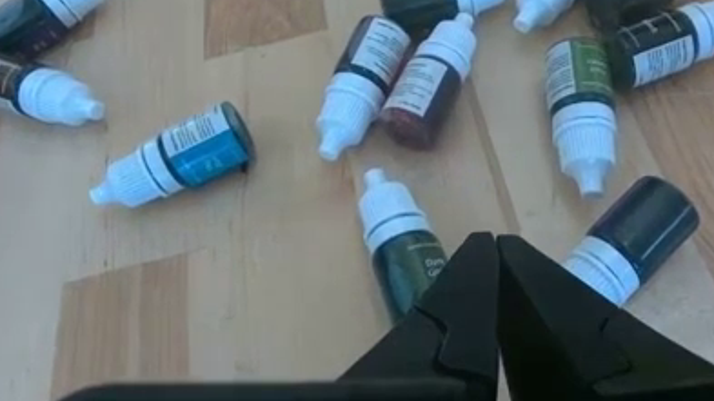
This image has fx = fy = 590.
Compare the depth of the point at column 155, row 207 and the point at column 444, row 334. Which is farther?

point at column 155, row 207

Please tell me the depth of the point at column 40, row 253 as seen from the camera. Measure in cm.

19.6

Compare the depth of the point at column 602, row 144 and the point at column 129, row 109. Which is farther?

point at column 129, row 109

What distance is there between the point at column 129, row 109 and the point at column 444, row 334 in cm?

17.7

